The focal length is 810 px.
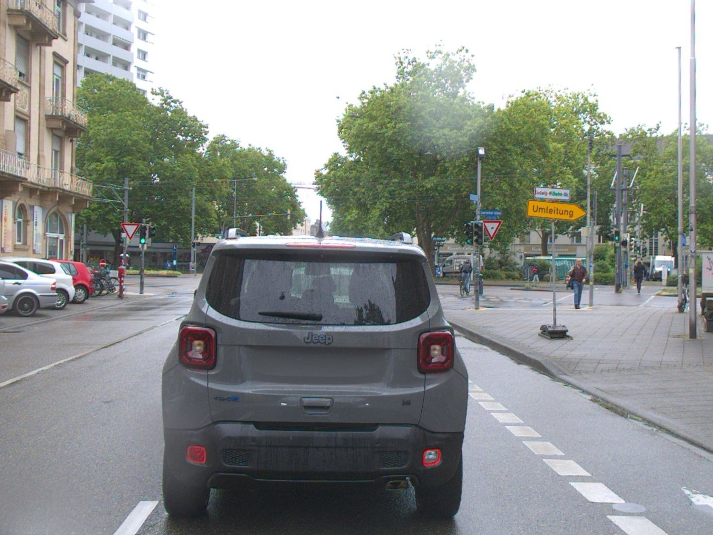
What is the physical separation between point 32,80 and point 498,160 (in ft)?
143

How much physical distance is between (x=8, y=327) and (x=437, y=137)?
177 ft

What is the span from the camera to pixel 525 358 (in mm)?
13946

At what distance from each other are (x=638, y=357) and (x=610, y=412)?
4.16 metres

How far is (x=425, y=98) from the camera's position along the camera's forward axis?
7278 centimetres

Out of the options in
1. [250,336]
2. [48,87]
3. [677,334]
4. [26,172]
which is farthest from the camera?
[48,87]

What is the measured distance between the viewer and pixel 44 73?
133ft

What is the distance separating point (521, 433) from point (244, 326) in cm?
411

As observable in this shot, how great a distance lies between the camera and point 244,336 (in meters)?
4.31

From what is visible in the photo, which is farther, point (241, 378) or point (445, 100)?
point (445, 100)

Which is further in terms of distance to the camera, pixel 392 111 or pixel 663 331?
pixel 392 111

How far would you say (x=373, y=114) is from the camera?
72694mm

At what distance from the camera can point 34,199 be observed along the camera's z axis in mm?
39392

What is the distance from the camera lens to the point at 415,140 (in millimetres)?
71574

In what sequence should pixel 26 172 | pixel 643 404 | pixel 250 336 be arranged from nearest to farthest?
1. pixel 250 336
2. pixel 643 404
3. pixel 26 172

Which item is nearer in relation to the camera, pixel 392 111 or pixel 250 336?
pixel 250 336

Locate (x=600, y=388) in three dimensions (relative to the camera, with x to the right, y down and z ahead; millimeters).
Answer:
(3121, 1480, 10310)

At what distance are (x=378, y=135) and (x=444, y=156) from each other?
942 cm

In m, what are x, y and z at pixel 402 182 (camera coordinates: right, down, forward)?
(4.16, -7.36, 72.81)

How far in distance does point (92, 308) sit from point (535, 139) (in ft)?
178

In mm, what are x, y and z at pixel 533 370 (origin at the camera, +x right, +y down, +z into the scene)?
(2730, 1519, 12440)

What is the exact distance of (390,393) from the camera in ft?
13.8

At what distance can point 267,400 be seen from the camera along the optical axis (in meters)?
4.25
